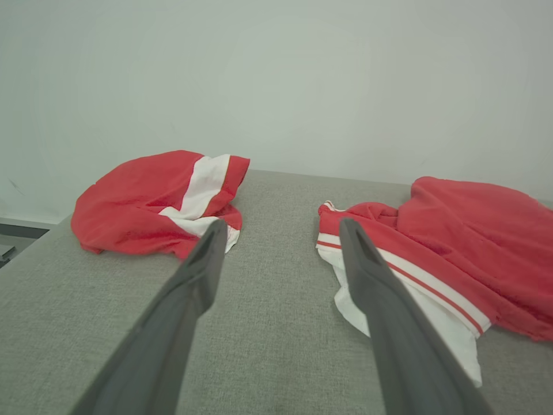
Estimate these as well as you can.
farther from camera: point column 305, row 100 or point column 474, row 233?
Point column 305, row 100 is farther.
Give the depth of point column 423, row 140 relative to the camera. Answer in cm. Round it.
Around 61 cm.
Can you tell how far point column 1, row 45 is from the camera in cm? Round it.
I'd estimate 61 cm.
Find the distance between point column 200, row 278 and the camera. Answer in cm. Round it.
Roughly 8 cm from the viewpoint.
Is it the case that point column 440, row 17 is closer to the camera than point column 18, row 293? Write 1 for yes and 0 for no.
0
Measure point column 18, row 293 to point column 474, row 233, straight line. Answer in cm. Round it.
Straight line: 44 cm.
